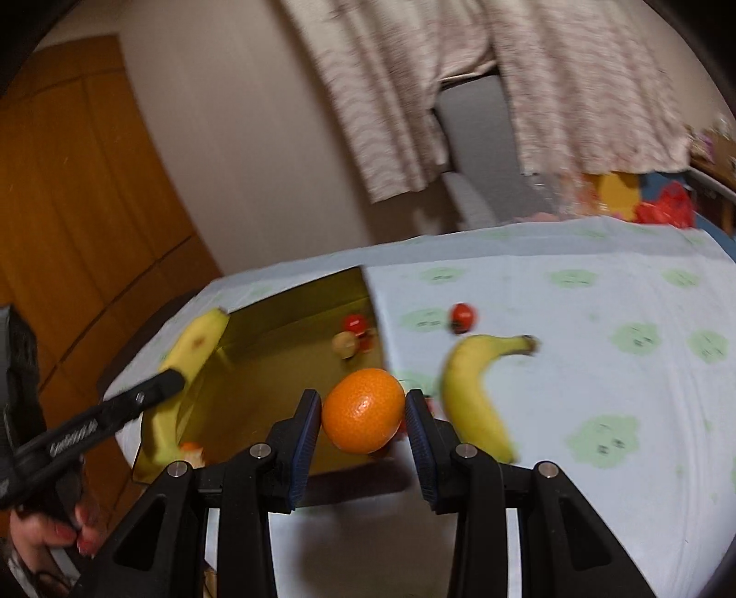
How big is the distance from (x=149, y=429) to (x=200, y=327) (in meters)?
0.09

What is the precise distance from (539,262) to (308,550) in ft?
1.33

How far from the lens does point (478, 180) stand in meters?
0.82

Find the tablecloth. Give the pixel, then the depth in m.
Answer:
[598,368], 0.177 m

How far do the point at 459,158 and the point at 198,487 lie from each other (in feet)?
3.37

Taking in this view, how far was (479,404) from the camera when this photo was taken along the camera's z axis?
17.7cm

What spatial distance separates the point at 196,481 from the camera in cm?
6.2

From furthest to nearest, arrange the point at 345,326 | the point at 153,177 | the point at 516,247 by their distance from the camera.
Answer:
the point at 153,177
the point at 516,247
the point at 345,326

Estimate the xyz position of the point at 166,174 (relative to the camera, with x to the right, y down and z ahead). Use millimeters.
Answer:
(-1189, -891, 1241)

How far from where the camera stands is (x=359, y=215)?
129.7 cm

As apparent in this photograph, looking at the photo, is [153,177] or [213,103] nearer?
[213,103]

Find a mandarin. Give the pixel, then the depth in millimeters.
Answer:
(364,412), 108 millimeters

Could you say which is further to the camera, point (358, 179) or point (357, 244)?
point (357, 244)

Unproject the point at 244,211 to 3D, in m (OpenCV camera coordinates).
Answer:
(-0.652, -0.603, 1.390)

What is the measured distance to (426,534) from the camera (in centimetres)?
13.9

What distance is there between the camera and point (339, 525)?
163 millimetres

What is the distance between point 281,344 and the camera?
1.237 feet

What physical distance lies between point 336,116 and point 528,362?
48.89 inches

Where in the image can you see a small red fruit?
[463,315]

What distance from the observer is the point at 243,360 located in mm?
376
